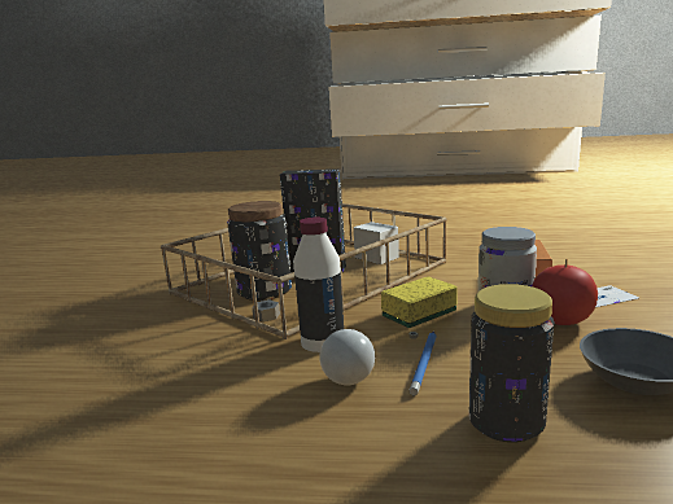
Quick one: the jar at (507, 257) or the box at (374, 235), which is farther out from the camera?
box

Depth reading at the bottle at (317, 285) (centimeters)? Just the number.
59.1

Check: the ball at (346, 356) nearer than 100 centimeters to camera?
Yes

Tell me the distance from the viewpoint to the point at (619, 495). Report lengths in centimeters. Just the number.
36.5

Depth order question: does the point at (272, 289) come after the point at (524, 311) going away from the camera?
Yes

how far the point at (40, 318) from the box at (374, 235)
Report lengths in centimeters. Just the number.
51.8

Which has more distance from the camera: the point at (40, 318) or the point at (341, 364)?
point at (40, 318)

